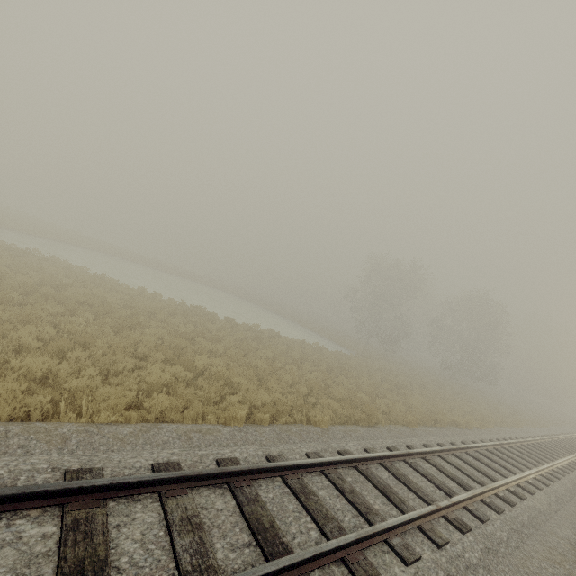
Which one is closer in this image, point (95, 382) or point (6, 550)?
point (6, 550)

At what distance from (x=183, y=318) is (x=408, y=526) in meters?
13.6

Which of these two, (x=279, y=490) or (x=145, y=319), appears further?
(x=145, y=319)

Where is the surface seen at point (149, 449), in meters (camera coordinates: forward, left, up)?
(4.91, 2.36, -2.75)

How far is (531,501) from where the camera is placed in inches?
326

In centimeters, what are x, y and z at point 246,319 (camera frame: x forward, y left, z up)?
(2856, 415, -317)

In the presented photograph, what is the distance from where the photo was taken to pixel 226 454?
531 cm

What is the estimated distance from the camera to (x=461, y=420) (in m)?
15.0

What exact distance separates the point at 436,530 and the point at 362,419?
5255 millimetres

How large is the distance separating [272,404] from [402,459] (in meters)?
3.94

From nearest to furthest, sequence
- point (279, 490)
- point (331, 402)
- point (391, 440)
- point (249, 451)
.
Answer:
point (279, 490), point (249, 451), point (391, 440), point (331, 402)

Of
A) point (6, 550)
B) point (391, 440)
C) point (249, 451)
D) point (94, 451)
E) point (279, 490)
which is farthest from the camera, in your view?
point (391, 440)

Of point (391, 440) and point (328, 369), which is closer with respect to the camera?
point (391, 440)

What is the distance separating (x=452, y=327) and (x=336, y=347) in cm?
1960

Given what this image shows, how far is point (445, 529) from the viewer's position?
552 cm

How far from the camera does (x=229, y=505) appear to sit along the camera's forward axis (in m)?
4.18

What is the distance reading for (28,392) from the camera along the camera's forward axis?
5754 mm

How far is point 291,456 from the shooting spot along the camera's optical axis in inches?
237

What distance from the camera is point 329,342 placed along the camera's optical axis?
3359cm

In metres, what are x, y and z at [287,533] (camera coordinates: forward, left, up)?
(4.08, 0.01, -3.48)
